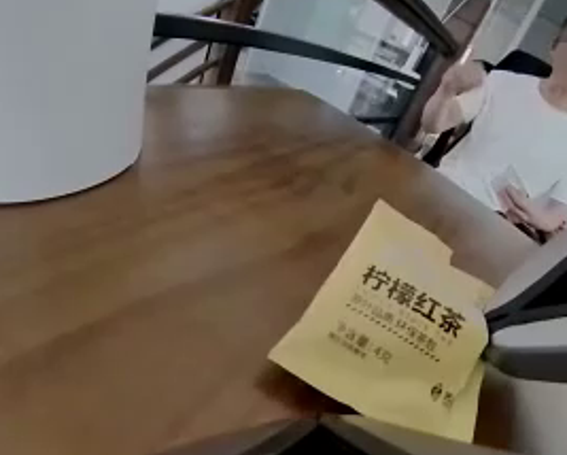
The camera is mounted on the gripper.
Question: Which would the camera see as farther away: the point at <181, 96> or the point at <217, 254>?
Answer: Looks like the point at <181, 96>.

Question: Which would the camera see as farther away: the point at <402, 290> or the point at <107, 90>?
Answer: Looks like the point at <107, 90>.

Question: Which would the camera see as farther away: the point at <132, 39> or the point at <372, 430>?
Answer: Looks like the point at <132, 39>.

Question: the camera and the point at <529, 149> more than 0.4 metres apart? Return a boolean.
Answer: true

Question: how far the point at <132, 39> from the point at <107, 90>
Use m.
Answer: Roughly 0.030 metres.

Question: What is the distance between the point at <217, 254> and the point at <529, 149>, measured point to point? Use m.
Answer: It comes to 1.070 metres.

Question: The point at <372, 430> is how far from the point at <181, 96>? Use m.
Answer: Roughly 0.333 metres in a straight line.

